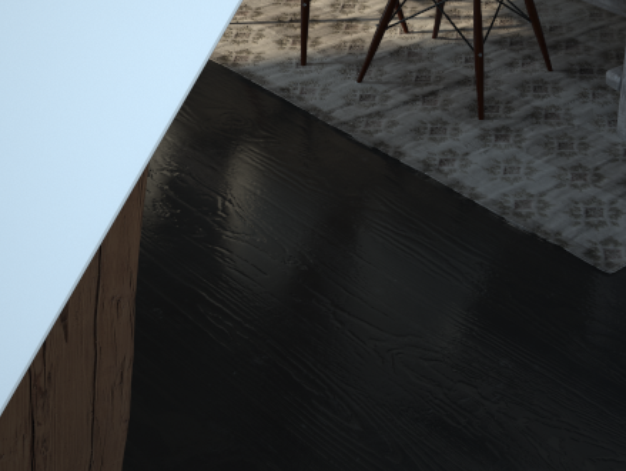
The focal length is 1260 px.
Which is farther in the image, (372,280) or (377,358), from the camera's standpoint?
(372,280)

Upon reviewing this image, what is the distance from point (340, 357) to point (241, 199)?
639 millimetres

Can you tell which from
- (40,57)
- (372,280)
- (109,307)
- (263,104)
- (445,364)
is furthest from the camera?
(263,104)

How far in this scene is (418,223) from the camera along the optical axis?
2.84 m

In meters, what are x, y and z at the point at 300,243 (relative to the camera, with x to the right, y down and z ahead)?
(-0.03, 0.02, 2.77)

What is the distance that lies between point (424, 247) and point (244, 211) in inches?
16.8

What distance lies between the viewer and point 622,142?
3151mm

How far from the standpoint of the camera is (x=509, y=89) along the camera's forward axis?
11.2 feet

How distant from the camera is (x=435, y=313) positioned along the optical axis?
2542mm

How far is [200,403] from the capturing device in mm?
2318

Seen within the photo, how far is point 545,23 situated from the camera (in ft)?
12.6

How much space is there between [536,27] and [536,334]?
49.3 inches

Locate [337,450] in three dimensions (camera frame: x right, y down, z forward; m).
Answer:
(0.04, 0.37, 2.20)

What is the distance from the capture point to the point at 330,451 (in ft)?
7.21

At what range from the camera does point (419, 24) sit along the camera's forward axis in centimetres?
382

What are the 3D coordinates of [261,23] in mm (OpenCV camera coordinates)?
(-152, -637, 3821)

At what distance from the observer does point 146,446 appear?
222cm

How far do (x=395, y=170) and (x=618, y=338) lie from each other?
2.63 feet

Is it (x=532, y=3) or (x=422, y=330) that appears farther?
(x=532, y=3)

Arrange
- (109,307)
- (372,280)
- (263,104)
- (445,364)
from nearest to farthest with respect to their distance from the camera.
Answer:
(109,307) → (445,364) → (372,280) → (263,104)

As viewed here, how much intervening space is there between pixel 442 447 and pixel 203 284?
0.68 m

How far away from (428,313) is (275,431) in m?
0.46

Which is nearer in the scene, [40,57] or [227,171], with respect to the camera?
[40,57]
